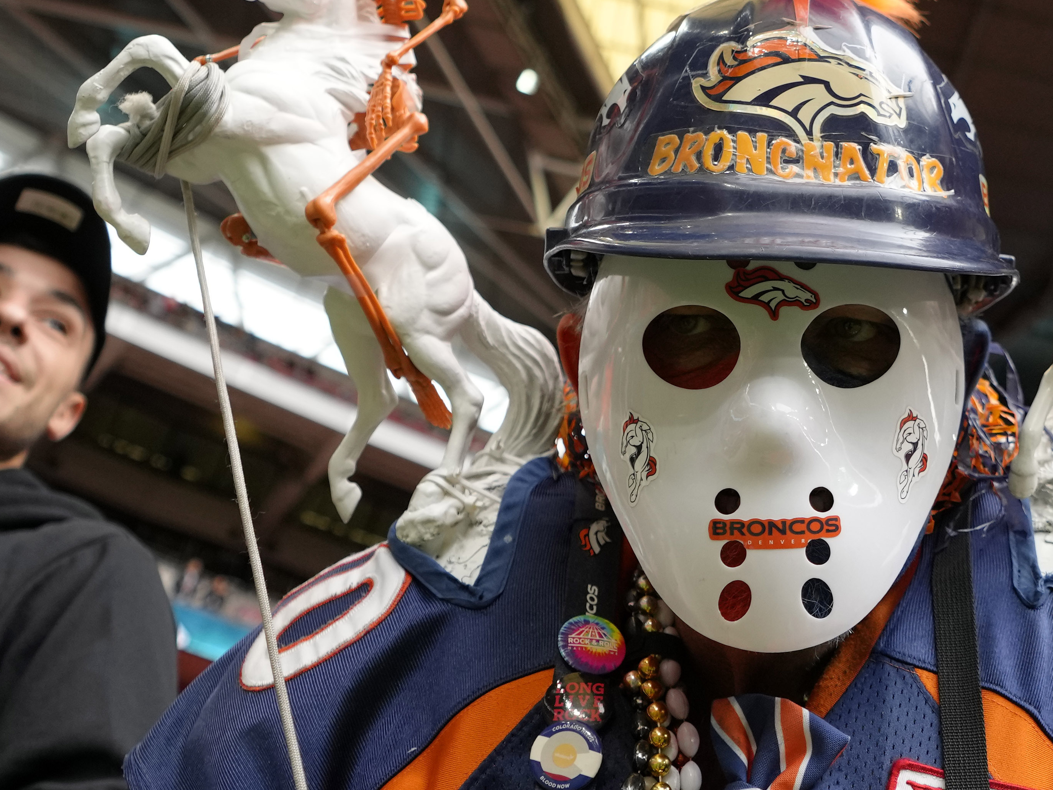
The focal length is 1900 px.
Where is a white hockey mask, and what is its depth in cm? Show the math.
Location: (769, 433)
Edges: (729, 262), (818, 644)
Apparent size = √((818 - 729)² + (644 - 262)²) = 392 px
Real size ≈ 21.2 cm
Depth = focal length · real size / apparent size = 1900 · 21.2 / 392 = 102.8 cm
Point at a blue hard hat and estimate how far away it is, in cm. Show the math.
Location: (784, 151)
Edges: (592, 141), (977, 155)
Apparent size = √((977 - 592)² + (155 - 141)²) = 385 px
Real size ≈ 21.4 cm
Depth = focal length · real size / apparent size = 1900 · 21.4 / 385 = 105.6 cm
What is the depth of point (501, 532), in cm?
118.5
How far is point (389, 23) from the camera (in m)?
1.154
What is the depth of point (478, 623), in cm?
115.9
